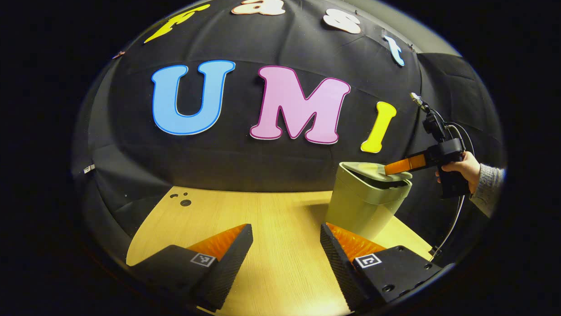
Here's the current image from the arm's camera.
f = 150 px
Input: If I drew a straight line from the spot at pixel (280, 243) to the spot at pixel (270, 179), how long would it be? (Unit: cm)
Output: Approximately 30.5 cm
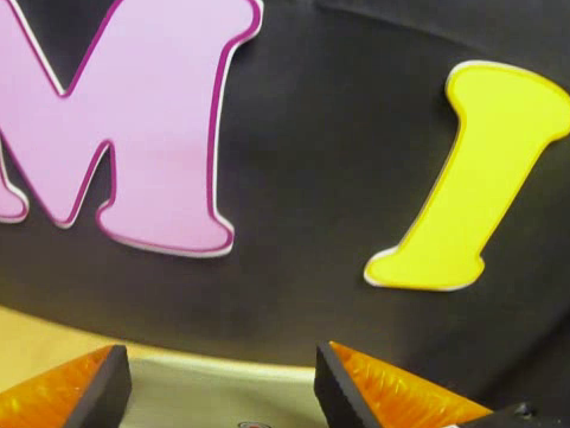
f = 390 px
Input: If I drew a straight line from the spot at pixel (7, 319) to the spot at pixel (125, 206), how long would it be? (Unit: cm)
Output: Approximately 46.9 cm
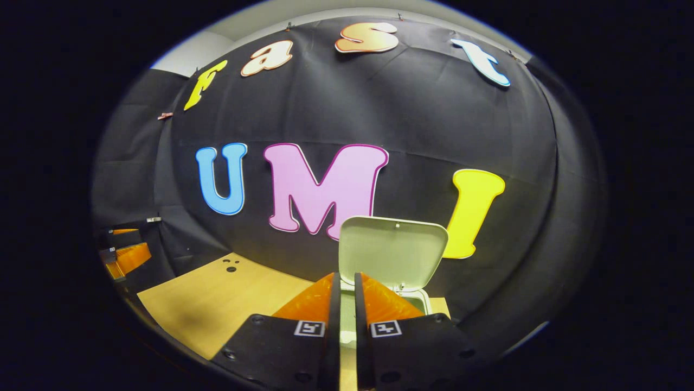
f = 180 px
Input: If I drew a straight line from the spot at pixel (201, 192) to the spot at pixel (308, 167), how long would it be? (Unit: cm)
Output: Approximately 53.4 cm
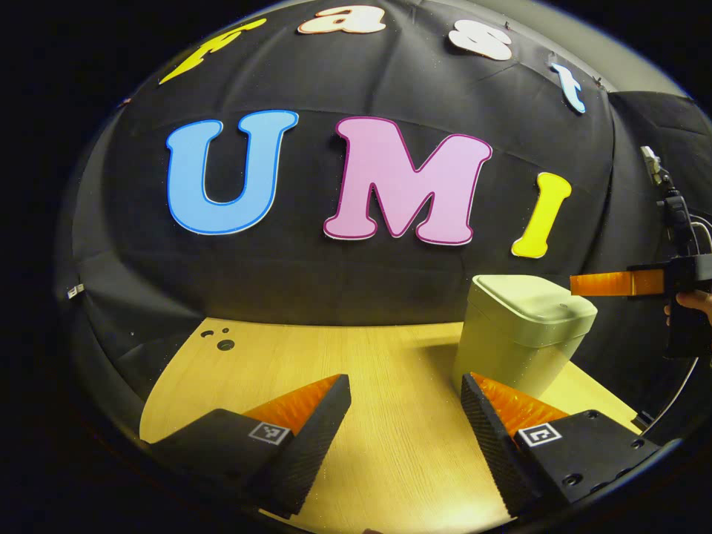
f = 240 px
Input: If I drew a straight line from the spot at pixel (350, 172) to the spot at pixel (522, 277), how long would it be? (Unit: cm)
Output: Approximately 43.1 cm
